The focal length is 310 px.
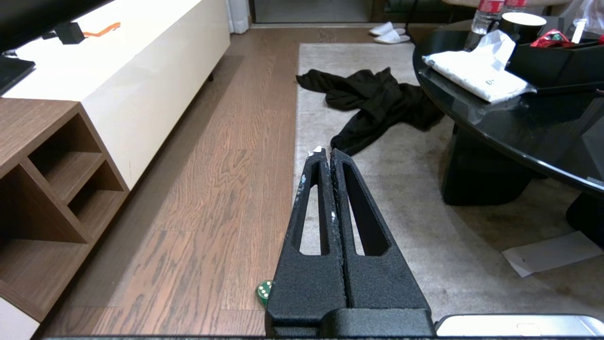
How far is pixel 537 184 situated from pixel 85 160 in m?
1.332

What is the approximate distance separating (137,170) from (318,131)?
2.279 feet

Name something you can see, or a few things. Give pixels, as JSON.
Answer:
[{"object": "green die", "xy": [264, 293]}]

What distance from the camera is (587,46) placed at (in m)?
0.623

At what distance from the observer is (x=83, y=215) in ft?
2.582

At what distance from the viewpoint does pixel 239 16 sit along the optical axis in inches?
83.27

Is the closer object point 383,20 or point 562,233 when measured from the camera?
point 562,233

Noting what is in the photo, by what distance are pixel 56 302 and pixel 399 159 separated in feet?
3.618

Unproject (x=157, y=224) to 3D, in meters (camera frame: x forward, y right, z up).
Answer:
(0.942, -0.444, -0.153)

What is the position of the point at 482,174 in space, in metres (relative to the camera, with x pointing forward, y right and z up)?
(0.854, 0.503, -0.001)

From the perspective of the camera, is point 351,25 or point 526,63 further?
point 351,25

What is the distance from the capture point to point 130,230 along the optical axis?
92.4 centimetres

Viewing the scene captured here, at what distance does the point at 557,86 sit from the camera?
62.9 centimetres

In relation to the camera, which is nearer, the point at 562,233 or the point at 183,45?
the point at 562,233

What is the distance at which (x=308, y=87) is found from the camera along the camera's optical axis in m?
1.561

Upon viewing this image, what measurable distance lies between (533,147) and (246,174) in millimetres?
835

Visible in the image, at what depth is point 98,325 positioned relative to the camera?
72.0 centimetres

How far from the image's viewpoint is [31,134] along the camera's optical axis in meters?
0.571
